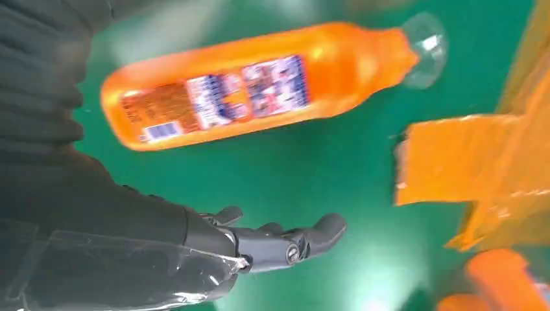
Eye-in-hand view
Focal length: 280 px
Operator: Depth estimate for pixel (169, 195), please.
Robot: 15.2 inches
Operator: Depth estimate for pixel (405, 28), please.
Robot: 10.2 inches
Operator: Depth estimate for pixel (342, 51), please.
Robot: 9.0 inches
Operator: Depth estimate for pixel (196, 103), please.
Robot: 9.5 inches
